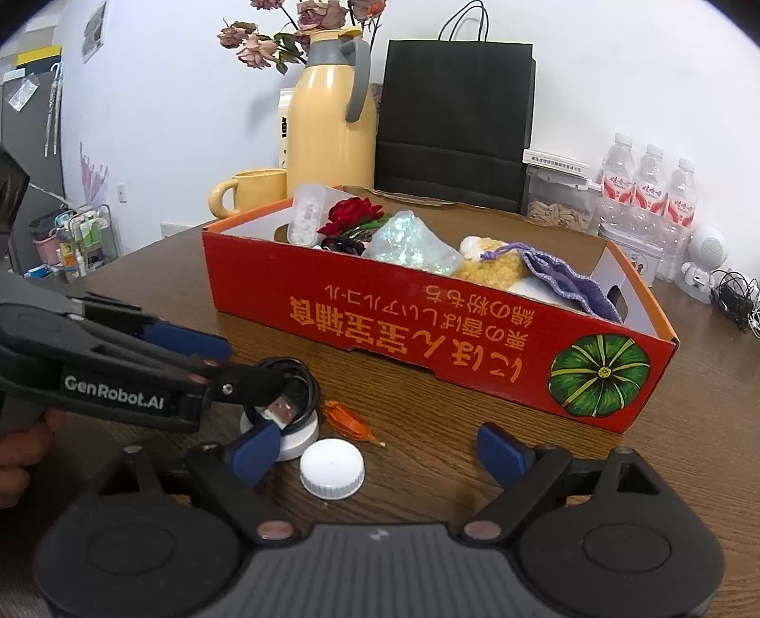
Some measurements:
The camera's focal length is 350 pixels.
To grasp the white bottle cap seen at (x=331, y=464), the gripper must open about 3 cm.
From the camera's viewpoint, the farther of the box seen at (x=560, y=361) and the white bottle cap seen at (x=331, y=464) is the box.
